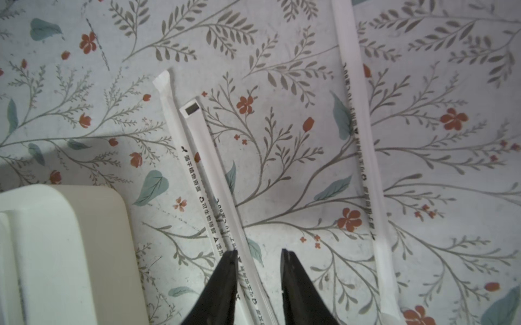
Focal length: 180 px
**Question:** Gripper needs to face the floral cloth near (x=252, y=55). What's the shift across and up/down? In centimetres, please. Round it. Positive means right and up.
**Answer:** -1, 9

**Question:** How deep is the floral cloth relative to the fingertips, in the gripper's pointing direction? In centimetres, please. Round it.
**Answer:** 9

